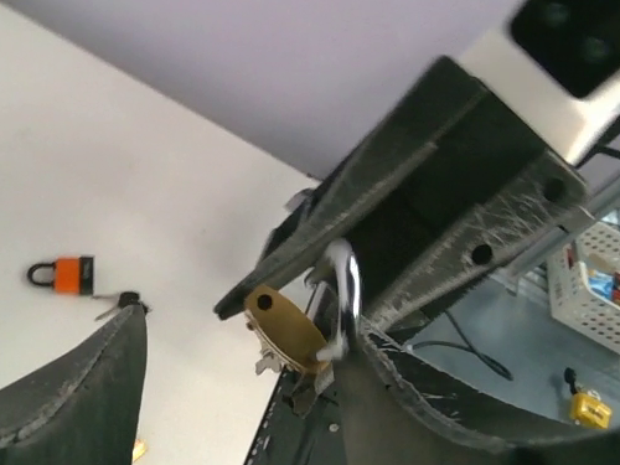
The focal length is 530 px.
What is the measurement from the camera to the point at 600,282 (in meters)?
0.92

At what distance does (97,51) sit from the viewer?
893 mm

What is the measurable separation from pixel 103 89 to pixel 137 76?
0.392 ft

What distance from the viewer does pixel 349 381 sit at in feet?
0.42

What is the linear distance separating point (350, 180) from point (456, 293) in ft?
0.20

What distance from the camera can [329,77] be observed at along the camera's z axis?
0.82 meters

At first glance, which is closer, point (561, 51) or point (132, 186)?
point (561, 51)

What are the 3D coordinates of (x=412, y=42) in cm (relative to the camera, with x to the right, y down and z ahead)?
(13.6, -25.8, 75.6)

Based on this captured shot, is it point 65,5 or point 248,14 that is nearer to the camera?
point 248,14

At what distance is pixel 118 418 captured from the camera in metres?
0.11

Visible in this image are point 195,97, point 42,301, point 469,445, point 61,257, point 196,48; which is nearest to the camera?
point 469,445

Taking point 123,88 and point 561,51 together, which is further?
point 123,88

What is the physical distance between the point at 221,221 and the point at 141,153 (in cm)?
15.5

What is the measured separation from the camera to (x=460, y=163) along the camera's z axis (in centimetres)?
21.1

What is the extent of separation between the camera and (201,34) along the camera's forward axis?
0.82 metres

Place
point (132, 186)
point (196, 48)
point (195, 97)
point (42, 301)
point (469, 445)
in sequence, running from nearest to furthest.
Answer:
point (469, 445) → point (42, 301) → point (132, 186) → point (196, 48) → point (195, 97)

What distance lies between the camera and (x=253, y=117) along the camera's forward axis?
0.90 meters

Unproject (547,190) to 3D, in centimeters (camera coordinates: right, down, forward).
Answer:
(8.0, -1.4, 19.3)

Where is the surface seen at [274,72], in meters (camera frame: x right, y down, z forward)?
(-0.058, -0.248, 0.837)

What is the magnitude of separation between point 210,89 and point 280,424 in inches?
22.03

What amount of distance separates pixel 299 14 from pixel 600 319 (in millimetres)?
648

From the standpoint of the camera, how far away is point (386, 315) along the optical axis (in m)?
0.18

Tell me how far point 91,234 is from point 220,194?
202mm
